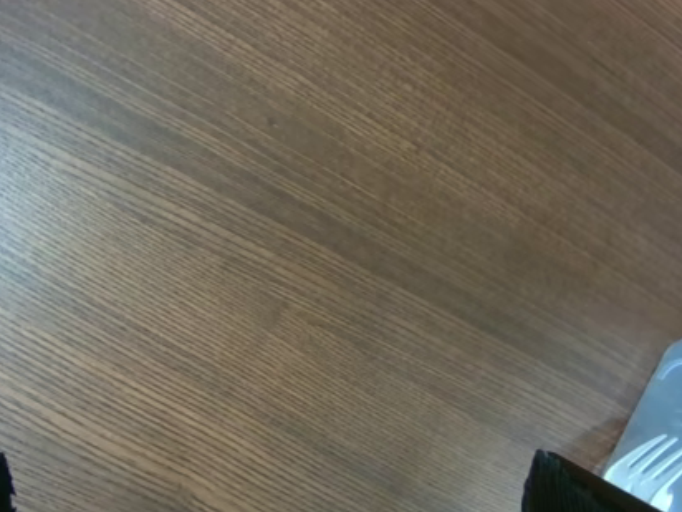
Checking alignment with the white fork at (646,471): does the arm go left or right? Tell me briefly.

Looks like right.

Would the gripper still be short of the white fork at (646,471) after advancing 7 centimeters in the direction it points?

yes

